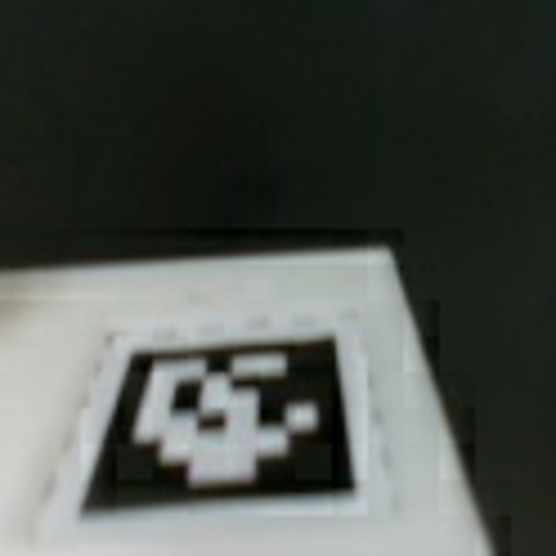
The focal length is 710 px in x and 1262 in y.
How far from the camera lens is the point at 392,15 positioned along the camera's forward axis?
13.4 centimetres

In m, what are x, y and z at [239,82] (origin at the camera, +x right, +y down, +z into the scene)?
(-0.007, -0.021, 0.135)

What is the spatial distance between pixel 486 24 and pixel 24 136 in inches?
3.48

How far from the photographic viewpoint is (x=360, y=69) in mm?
135

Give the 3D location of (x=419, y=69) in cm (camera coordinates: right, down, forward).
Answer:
(2.7, -2.3, 13.6)

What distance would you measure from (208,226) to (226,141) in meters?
0.010

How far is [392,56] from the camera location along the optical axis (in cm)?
13.5

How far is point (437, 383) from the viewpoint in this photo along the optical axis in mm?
145

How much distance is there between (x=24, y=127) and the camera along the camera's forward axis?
0.135m

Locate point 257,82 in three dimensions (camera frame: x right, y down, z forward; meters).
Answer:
(-0.004, -0.021, 0.135)

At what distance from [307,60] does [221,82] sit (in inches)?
0.64

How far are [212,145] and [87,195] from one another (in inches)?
0.97

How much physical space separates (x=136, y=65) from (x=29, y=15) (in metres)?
0.020

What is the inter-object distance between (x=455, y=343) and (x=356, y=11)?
0.142 feet

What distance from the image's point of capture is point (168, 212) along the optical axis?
138mm

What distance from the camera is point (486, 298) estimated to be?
0.143m

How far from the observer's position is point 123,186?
137 millimetres

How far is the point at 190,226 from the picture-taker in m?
0.139
